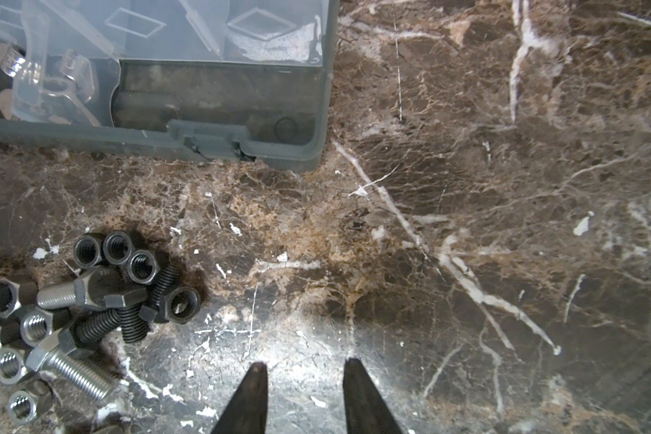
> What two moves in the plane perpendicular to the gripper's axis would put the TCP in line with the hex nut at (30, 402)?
Left by 7.5in and down by 3.7in
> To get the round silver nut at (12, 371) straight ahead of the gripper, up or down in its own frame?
Down
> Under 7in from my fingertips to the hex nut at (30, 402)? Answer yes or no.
No
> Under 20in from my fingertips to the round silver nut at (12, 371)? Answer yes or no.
Yes
